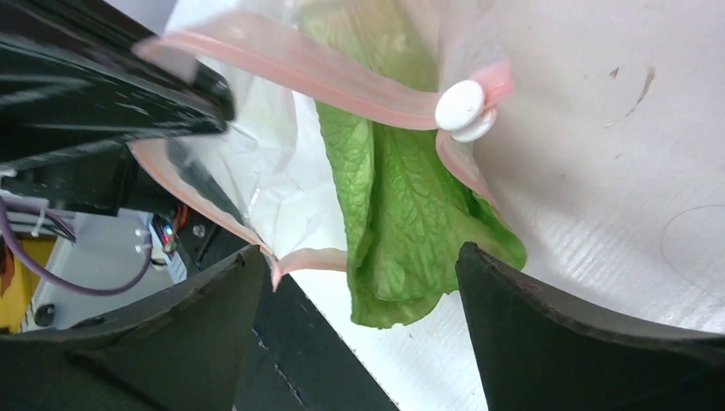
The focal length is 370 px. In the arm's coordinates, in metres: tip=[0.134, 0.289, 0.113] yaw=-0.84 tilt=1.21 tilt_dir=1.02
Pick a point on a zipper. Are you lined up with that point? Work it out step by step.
Zipper: pixel (325, 72)
Spot straight below the gripper: (377, 251)
Gap right in the picture ~ 0.027 m (measured parallel to the ground, though from here the point appears left of the landing spot)
Gap up in the picture ~ 0.045 m
Picture right, in the arm's axes = (cos(yaw), sin(yaw)) = (cos(-0.84), sin(-0.84)) = (0.667, -0.745)
Picture up, in the arm's axes = (-sin(yaw), cos(yaw)) = (0.745, 0.667)
Move = gap right * picture right + gap up * picture up = 0.027 * (0.667, -0.745) + 0.045 * (0.745, 0.667) = (0.052, 0.010) m
Goal = tip + move = (0.134, 0.289) + (0.052, 0.010) = (0.186, 0.299) m
Length of the move = sqrt(0.052**2 + 0.010**2) = 0.053 m
Lined up (within 0.02 m)? 0.053 >= 0.02, so no
